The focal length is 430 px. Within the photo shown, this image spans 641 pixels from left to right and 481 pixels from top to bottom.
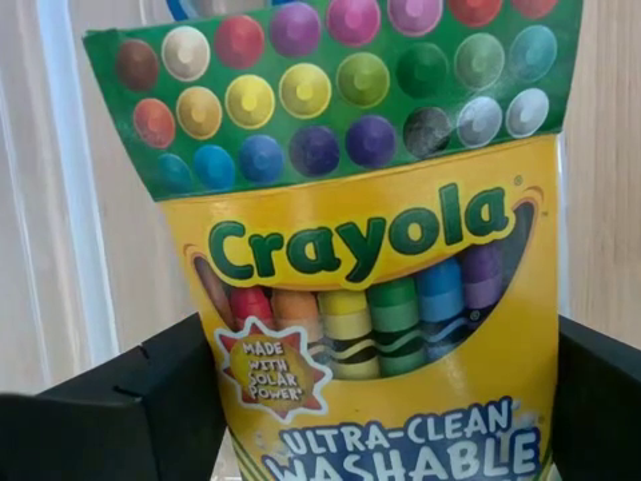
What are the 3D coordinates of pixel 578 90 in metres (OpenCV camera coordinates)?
(0.079, -0.046, 0.128)

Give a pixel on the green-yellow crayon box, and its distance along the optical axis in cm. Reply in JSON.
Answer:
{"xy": [366, 254], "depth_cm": 6.5}

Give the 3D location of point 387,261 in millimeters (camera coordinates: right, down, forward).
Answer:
(10, 3, 65)

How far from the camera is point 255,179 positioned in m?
0.064

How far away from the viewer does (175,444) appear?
0.067m

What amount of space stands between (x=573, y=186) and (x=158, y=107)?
12.3 cm

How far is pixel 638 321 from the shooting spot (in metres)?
0.130

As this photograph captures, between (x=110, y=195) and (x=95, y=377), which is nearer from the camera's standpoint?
(x=95, y=377)

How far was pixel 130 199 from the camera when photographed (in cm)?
16.3

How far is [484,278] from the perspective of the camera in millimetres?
67

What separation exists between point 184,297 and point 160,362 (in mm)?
92

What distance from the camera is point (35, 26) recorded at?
0.166m

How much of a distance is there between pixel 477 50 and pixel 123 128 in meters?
0.052

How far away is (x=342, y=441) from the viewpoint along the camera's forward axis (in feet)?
0.242

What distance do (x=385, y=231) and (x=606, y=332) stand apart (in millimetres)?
111

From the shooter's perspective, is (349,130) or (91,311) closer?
(349,130)

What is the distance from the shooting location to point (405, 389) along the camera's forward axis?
0.070 metres

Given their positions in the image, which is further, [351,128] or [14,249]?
[14,249]
